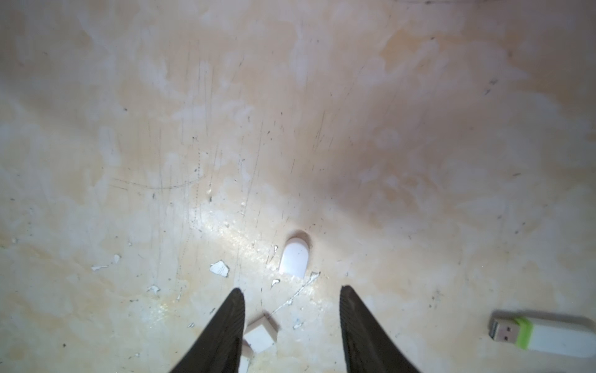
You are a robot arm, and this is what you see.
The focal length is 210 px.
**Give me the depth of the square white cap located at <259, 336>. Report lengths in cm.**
Measured from the camera, the square white cap located at <259, 336> is 14.4 centimetres away.

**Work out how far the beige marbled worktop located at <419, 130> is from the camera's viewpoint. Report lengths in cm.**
The beige marbled worktop located at <419, 130> has a depth from the camera of 11.6 centimetres.

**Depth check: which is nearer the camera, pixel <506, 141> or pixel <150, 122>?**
Between pixel <506, 141> and pixel <150, 122>, the one more in the foreground is pixel <506, 141>.

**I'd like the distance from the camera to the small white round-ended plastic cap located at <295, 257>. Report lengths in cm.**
The camera depth at the small white round-ended plastic cap located at <295, 257> is 13.3 centimetres.

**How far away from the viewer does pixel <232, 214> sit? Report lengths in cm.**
Along the camera's viewing axis, pixel <232, 214> is 13.8 centimetres out.

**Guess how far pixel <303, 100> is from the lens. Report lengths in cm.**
The picture puts pixel <303, 100> at a depth of 12.1 centimetres.

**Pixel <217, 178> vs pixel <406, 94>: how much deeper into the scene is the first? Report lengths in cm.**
Taking pixel <406, 94> as the reference, pixel <217, 178> is farther away by 2.1 centimetres.

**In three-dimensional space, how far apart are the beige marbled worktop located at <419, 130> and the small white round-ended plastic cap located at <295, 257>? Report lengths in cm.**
The small white round-ended plastic cap located at <295, 257> lies at a distance from the beige marbled worktop located at <419, 130> of about 10.1 centimetres.

